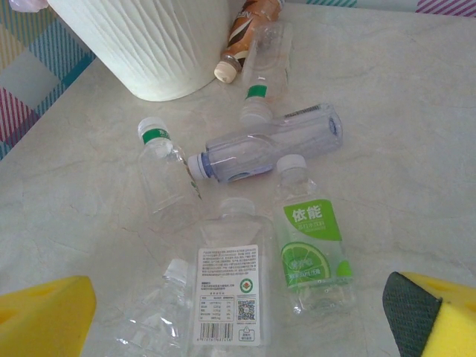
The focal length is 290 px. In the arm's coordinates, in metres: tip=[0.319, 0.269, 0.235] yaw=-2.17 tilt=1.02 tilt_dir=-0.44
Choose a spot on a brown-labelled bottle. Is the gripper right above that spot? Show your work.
Brown-labelled bottle: at (242, 37)
Where the gripper would land: (297, 332)
Gap right in the image ~ -0.032 m
Gap up in the image ~ 0.392 m
Image right, in the arm's axes = (cos(yaw), sin(yaw)) = (cos(-2.17), sin(-2.17)) = (-0.564, -0.826)
Image up, in the arm's axes = (-sin(yaw), cos(yaw)) = (0.826, -0.564)
Move = gap right * image right + gap up * image up = -0.032 * (-0.564, -0.826) + 0.392 * (0.826, -0.564) = (0.342, -0.195) m
Goal = tip + move = (0.319, 0.269) + (0.342, -0.195) = (0.661, 0.074) m
Length of the move = sqrt(0.342**2 + (-0.195)**2) = 0.394 m
Lined up (within 0.02 m)? 0.394 >= 0.02, so no
